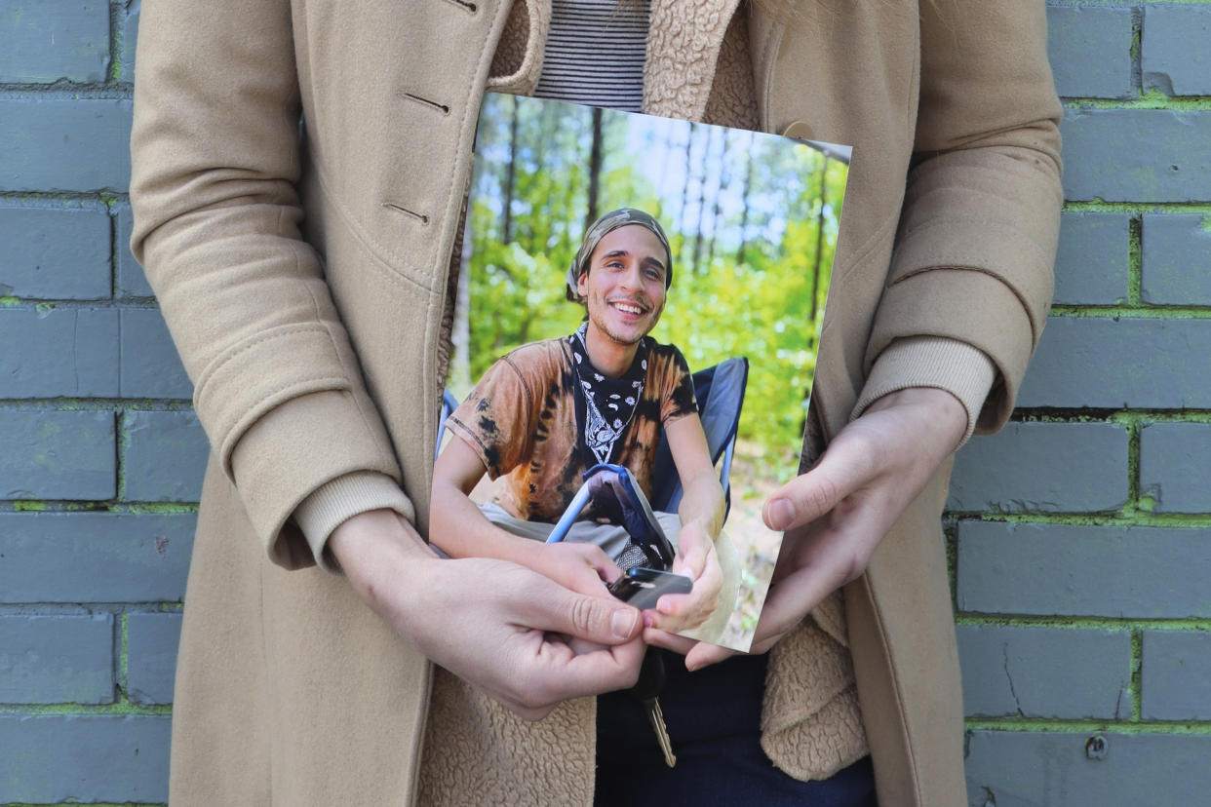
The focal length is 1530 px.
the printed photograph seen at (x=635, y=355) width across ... 0.181 meters
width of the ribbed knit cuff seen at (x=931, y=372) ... 0.071 meters
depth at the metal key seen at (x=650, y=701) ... 0.847 meters
